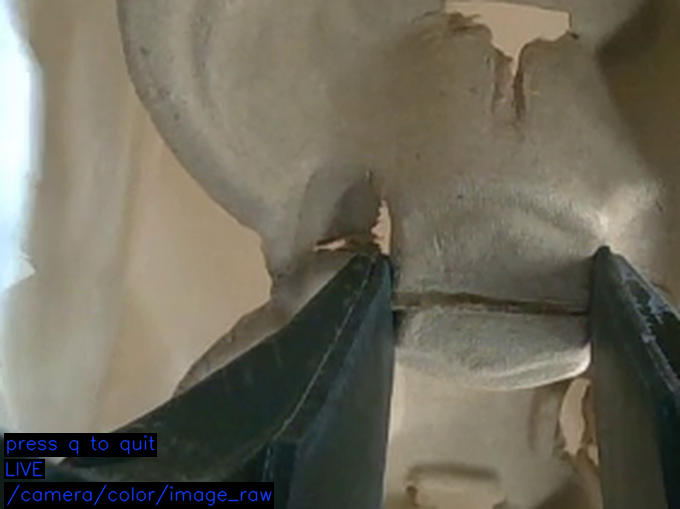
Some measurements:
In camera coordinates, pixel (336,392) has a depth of 9.3 cm.
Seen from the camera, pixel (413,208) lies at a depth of 14.0 cm.
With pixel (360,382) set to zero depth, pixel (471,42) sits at 5.6 cm.
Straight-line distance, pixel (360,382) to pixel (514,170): 5.7 cm.
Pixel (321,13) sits 14.4 cm from the camera.
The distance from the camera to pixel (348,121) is 14.5 cm.
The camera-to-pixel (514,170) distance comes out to 13.9 cm.
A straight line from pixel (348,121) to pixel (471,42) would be 2.4 cm long.
